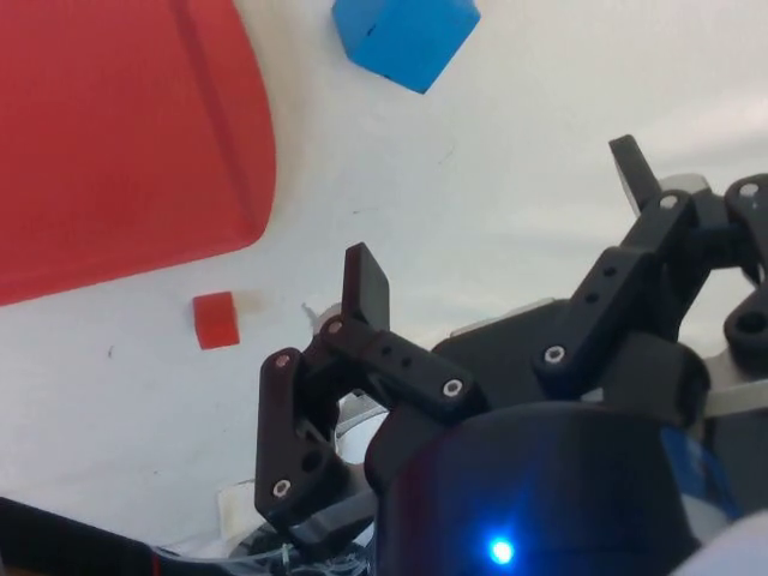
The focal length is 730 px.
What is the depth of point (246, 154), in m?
0.419
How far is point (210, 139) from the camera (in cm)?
43.5
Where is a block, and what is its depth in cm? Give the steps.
Location: (403, 41)
Endpoints: (343, 46), (460, 46)
Apparent span = 460 - 343 = 117 px
Actual span: about 5.8 cm
Depth = focal length * actual span / apparent span = 730 * 5.8 / 117 = 36.2 cm
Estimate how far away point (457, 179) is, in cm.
51.3
